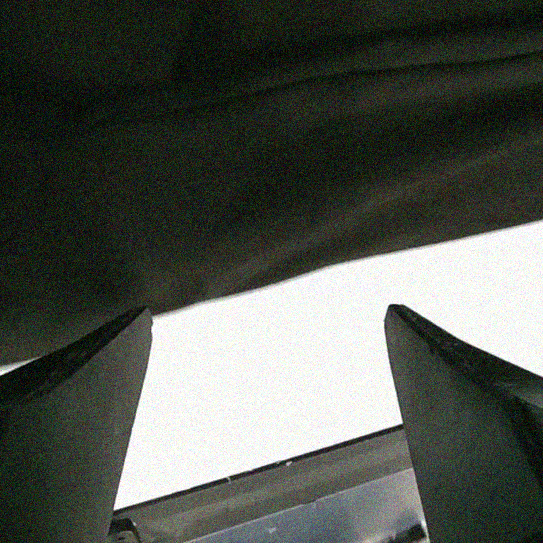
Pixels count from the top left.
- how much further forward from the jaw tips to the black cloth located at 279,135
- about 3.5cm
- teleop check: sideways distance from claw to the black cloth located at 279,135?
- 0.5cm to the right
